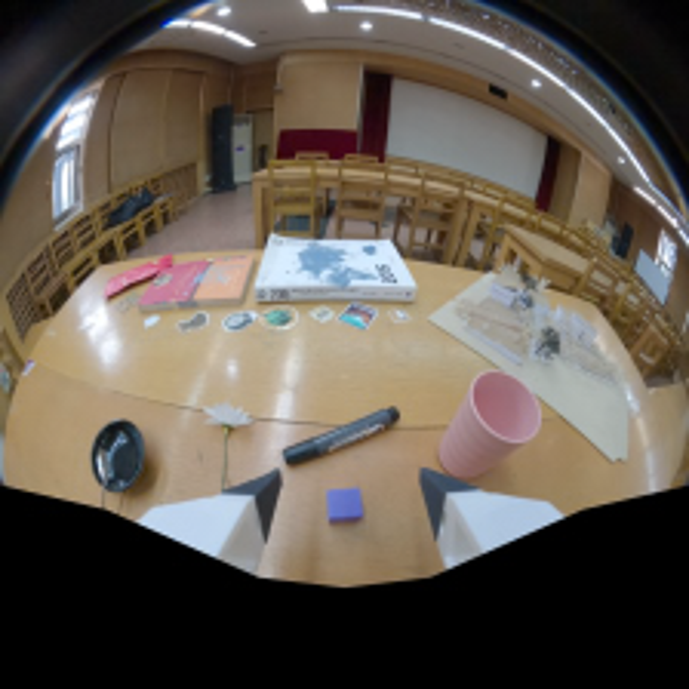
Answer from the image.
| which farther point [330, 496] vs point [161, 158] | Point [161, 158]. |
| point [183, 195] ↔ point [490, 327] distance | 533.0 centimeters. |
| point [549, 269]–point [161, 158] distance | 494.9 centimeters. |
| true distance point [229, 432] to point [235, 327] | 18.4 centimeters. |
